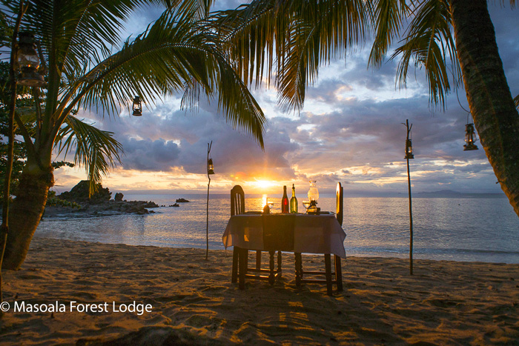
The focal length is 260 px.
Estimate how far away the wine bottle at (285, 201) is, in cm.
350.2
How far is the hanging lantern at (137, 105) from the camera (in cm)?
510.9
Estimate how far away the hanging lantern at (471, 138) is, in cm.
354.5
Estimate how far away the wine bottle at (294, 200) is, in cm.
347.3
